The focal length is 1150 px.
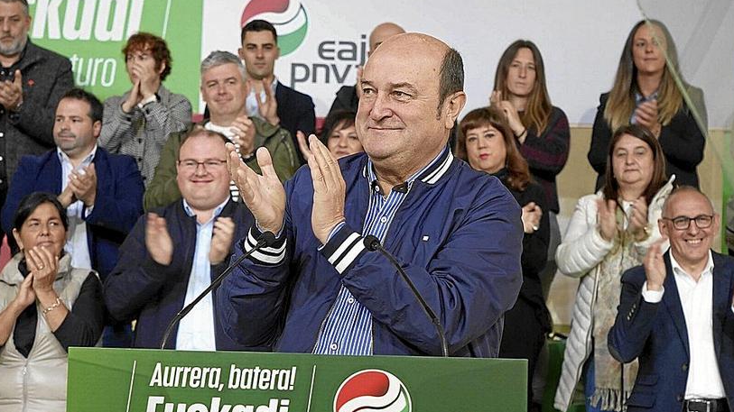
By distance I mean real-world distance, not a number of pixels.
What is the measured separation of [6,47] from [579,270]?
326 cm

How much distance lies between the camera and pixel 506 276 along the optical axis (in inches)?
108

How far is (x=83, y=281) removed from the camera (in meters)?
5.34

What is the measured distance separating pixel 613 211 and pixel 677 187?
484 millimetres

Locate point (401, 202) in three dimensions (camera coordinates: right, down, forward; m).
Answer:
(0.09, -0.01, 2.85)

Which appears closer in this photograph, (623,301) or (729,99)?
(729,99)

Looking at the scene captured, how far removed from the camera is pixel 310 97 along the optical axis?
20.7ft

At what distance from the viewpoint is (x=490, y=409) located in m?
2.18

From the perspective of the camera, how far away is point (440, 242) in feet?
9.06

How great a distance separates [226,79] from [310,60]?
46.8 inches

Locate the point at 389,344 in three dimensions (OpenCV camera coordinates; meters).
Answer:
(0.05, 0.32, 2.68)

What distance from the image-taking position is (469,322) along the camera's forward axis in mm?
2619

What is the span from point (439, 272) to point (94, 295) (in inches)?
118

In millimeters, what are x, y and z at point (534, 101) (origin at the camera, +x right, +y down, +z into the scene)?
(902, -565, 6183)

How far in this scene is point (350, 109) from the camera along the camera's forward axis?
591cm

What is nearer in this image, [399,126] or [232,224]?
[399,126]

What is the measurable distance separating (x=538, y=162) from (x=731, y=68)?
6.75ft

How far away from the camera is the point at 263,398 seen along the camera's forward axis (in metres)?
2.20

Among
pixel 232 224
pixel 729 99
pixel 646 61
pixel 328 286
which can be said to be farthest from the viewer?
pixel 646 61

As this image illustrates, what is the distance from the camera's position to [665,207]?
17.3ft

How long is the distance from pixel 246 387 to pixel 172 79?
4.97 metres

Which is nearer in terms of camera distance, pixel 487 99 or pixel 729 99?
pixel 729 99

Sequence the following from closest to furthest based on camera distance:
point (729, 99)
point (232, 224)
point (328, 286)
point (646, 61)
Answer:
point (328, 286) → point (729, 99) → point (232, 224) → point (646, 61)
